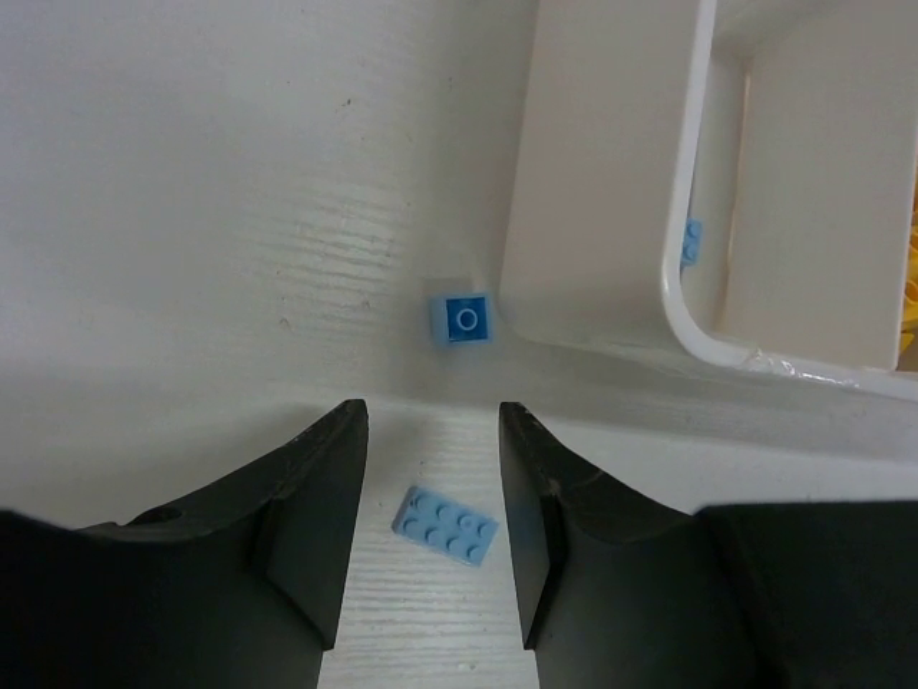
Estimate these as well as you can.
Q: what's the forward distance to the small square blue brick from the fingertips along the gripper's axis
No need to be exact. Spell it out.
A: Three centimetres
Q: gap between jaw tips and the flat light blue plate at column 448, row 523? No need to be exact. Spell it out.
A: Five centimetres
